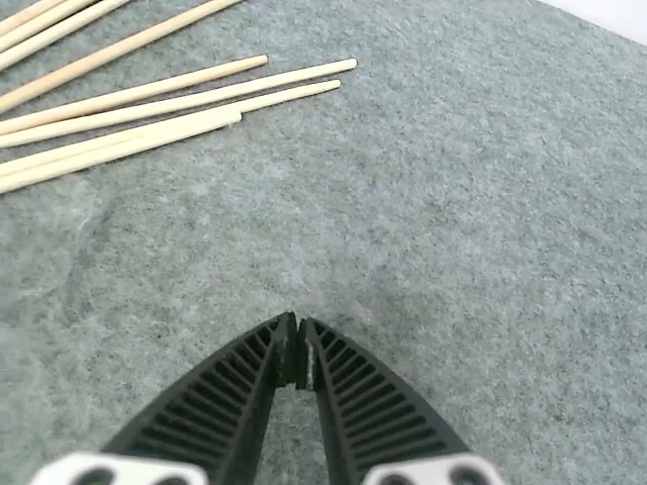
Estimate the extra distance from the camera to point <316, 110> compared with point <462, 316>.
Options: 3.2 cm | 5.2 cm
=> 3.2 cm
depth of point <87, 245>
Options: 37.5 cm | 79.5 cm | 17.7 cm
=> 17.7 cm
Estimate depth: point <232, 249>.
Options: 9.8 cm | 19.1 cm
=> 19.1 cm
Say the depth of point <416, 380>.
Options: 18.8 cm | 12.1 cm | 29.1 cm | 7.8 cm
=> 18.8 cm
Give the depth of point <388, 204> relative to the camera.
Options: 12.6 cm | 39.9 cm | 22.4 cm | 7.1 cm
=> 22.4 cm
More than 9.8 cm between the camera and point <297, 123>?
Options: No | Yes
=> Yes
